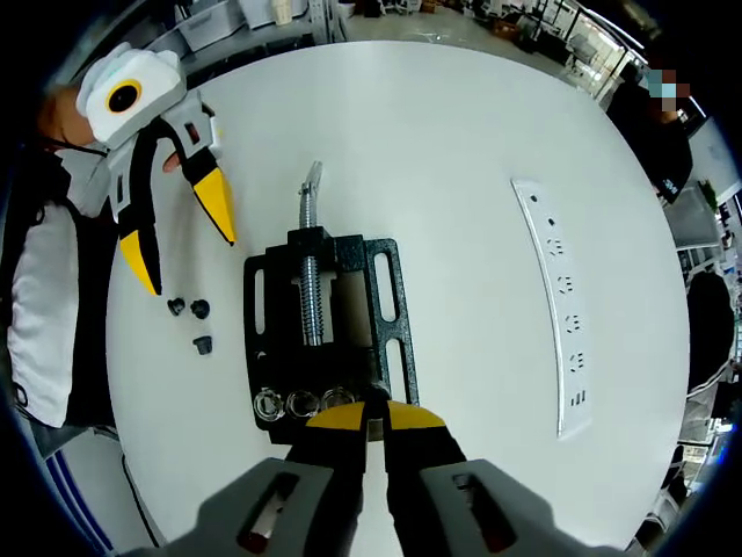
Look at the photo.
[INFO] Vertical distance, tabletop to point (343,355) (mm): 44
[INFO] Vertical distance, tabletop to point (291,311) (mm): 23
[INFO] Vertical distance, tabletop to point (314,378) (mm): 47
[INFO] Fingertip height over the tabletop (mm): 61
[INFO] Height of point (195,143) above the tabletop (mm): 110
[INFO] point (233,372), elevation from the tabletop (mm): 0
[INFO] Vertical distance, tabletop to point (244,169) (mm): 0
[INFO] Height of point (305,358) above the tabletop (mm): 46
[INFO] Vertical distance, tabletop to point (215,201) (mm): 92
